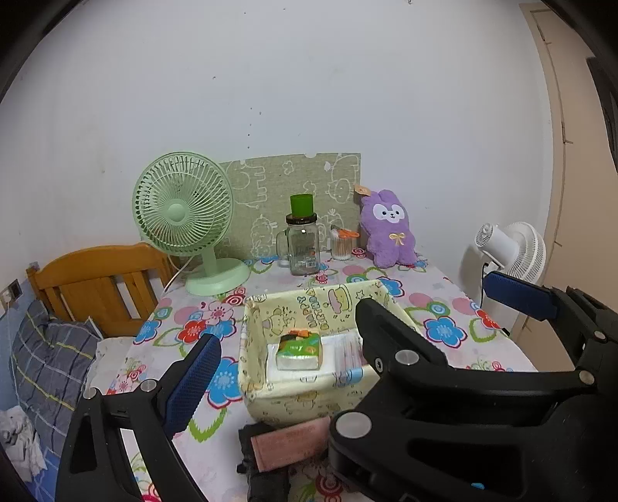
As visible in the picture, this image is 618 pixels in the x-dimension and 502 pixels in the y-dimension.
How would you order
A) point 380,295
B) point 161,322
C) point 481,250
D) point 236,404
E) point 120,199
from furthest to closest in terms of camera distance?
point 481,250 > point 120,199 > point 161,322 > point 380,295 > point 236,404

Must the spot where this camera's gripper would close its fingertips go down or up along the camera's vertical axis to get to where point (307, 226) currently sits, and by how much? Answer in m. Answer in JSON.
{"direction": "up", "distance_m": 0.132}

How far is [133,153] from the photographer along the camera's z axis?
0.484 metres

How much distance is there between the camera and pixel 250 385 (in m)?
0.189

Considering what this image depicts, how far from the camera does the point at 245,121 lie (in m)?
0.518

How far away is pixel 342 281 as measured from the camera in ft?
1.764

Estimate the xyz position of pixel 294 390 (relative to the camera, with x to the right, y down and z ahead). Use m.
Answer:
(-0.015, 0.105, 0.189)

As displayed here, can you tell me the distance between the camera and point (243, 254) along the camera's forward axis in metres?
0.680

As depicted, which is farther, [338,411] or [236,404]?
[236,404]

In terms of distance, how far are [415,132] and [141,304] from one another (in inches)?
41.31

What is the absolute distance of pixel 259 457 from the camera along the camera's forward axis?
171 millimetres

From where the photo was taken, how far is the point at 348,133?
0.566m

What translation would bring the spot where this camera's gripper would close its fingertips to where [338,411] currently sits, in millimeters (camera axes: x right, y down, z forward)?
(30, 121, 98)

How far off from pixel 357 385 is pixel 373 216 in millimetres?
472

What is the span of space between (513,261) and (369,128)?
0.634m

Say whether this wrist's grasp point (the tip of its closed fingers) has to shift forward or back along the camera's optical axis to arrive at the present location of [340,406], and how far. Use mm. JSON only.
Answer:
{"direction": "forward", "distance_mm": 92}

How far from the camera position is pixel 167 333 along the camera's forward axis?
392 millimetres

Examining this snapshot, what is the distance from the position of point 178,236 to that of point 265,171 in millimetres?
301

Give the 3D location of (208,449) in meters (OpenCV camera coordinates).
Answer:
(-0.122, 0.213, 0.203)

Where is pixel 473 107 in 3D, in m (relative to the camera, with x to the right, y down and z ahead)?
(0.571, -0.573, 0.538)

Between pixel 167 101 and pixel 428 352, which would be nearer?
pixel 428 352

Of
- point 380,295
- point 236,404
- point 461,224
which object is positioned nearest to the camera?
point 236,404

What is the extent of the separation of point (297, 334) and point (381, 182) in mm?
521

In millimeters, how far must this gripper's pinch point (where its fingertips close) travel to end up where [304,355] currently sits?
158

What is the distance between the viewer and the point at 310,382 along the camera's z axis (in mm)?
192

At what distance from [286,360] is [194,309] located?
0.293 meters

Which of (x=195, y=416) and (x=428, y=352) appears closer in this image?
(x=428, y=352)
